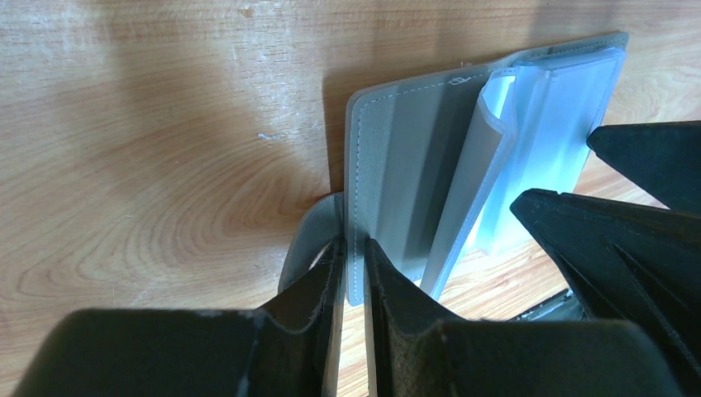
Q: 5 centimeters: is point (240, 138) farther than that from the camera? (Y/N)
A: Y.
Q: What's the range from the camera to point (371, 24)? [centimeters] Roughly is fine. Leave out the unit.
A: 11
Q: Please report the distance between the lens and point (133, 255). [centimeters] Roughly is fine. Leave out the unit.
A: 11
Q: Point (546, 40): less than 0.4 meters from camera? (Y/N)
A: Y.
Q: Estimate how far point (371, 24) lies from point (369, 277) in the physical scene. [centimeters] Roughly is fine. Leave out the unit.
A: 8
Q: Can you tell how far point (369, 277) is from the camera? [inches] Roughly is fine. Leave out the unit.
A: 4
